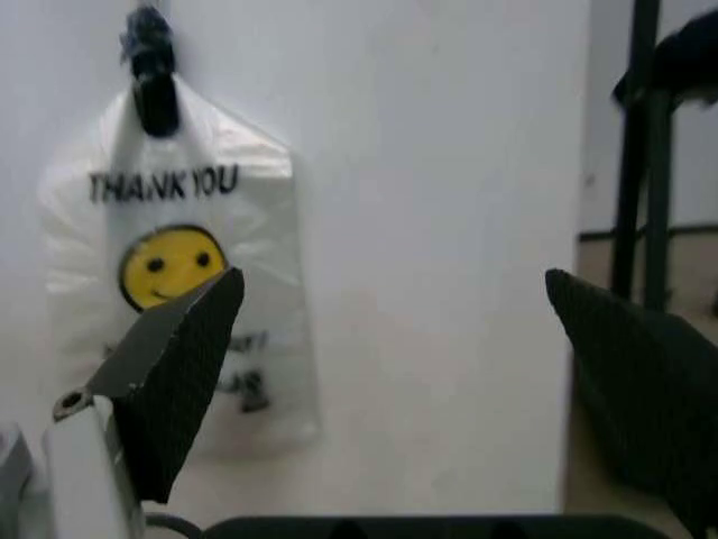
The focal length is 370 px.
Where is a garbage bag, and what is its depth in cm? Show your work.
Pixel: (180, 259)
Opposite edges: (46, 281), (298, 254)
Size in pixels = √((298 − 46)² + (281 − 254)²) = 253 px
Physical size ≈ 29.9 cm
Distance = focal length × physical size / size in pixels = 370 × 29.9 / 253 = 43.7 cm
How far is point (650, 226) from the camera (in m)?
0.816
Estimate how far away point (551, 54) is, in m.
0.441
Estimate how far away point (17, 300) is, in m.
0.457
